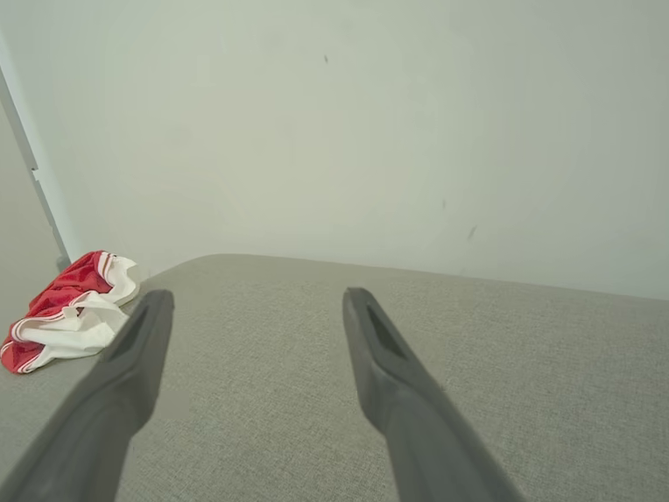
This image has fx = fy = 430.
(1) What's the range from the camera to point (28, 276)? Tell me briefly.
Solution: Close to 106.1cm.
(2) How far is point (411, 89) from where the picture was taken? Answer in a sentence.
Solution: Point (411, 89) sits about 56.4cm away.
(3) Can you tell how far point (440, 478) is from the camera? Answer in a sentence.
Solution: It's roughly 6.8cm from the lens.
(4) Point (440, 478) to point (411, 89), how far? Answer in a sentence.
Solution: I'd say 55.2cm.
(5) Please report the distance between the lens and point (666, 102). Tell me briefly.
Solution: About 45.0cm from the camera.
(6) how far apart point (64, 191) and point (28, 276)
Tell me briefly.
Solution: Around 25.2cm, point to point.
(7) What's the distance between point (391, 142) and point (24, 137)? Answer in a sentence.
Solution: The distance is about 99.8cm.
